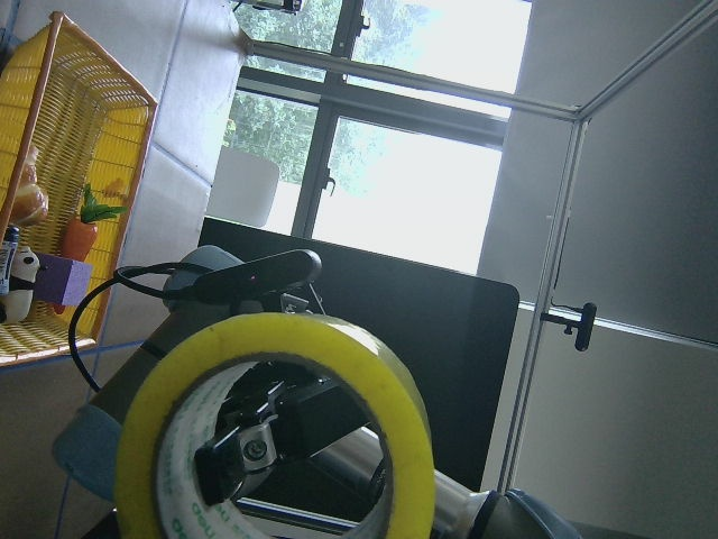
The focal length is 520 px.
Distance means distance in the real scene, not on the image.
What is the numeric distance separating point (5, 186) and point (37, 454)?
49.2cm

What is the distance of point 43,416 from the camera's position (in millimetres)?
822

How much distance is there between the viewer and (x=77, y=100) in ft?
2.365

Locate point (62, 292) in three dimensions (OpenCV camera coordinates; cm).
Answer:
(-38.4, 2.6, 67.4)

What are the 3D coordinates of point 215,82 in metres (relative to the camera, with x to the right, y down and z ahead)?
(-0.347, -0.459, 1.262)

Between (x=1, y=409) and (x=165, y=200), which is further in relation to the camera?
(x=165, y=200)

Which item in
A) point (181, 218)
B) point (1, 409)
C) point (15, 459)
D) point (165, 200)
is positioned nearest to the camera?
point (1, 409)

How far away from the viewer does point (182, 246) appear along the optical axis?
1276 millimetres

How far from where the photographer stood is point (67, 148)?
723 millimetres

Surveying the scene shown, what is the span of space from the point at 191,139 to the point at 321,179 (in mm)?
1678

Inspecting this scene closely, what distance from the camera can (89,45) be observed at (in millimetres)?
628

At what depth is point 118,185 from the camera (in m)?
0.812

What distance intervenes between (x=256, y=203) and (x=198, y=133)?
4.428 ft

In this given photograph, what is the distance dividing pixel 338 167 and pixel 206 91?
64.80 inches

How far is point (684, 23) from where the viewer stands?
936 mm

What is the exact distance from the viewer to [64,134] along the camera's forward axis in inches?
27.96

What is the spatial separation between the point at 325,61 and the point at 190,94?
0.388 metres

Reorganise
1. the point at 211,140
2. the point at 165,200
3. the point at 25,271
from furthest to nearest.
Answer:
the point at 211,140, the point at 165,200, the point at 25,271

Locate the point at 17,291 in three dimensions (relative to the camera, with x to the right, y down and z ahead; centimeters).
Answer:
(-40.0, 2.2, 60.9)

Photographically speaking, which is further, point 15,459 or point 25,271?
point 15,459

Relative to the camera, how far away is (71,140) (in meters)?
0.728

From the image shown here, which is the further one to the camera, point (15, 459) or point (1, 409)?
point (15, 459)

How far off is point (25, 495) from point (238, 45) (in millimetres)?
1108
